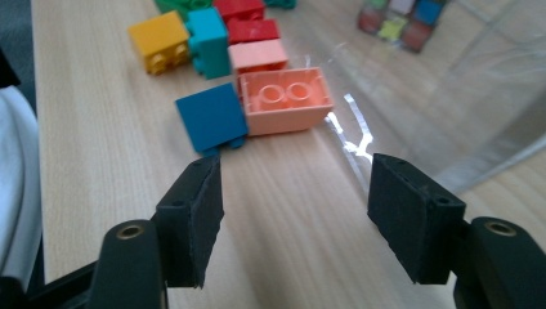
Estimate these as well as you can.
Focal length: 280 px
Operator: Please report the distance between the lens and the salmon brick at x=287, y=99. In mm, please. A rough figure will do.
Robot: 160
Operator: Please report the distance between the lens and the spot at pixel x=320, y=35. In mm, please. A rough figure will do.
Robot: 224
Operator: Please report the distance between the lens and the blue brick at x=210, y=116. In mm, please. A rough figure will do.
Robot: 148
